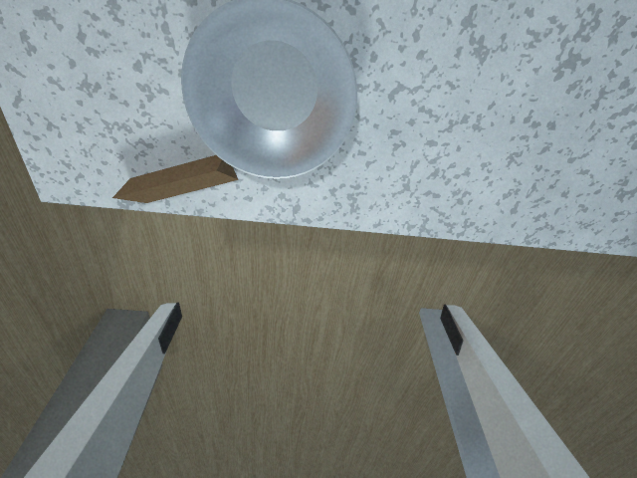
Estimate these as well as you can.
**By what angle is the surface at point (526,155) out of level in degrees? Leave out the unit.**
0

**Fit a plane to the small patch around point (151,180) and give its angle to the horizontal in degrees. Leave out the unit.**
90

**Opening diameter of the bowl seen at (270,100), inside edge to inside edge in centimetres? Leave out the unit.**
14.3

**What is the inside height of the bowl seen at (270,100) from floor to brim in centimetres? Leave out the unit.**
3.5

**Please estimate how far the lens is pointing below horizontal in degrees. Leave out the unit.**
53

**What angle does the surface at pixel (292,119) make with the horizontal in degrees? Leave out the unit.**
0

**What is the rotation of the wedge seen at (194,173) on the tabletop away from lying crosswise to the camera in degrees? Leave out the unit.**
15

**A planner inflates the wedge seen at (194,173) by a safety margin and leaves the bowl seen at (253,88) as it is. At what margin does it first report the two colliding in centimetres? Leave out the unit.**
1.1

